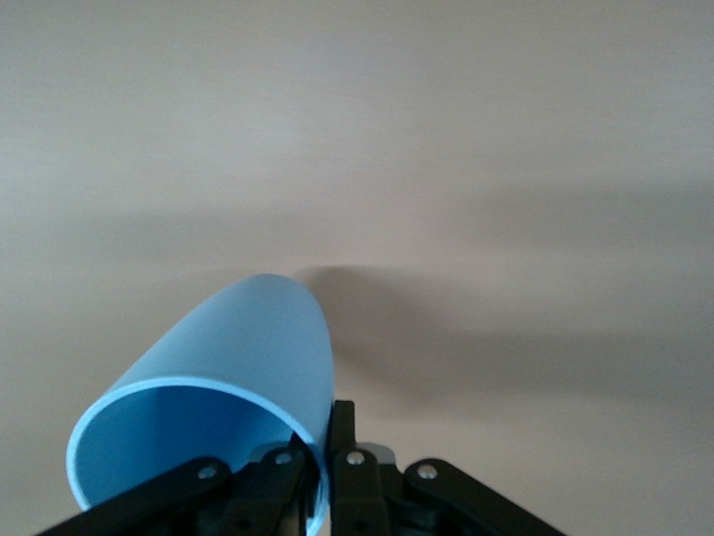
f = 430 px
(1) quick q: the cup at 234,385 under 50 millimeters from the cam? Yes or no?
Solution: no
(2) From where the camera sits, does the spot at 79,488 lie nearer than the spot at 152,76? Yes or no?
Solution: yes
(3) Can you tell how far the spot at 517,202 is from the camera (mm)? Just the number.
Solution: 217
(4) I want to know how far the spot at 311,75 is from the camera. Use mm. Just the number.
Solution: 223
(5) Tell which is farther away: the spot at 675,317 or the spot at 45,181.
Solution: spot at 45,181
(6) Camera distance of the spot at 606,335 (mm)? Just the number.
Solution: 222
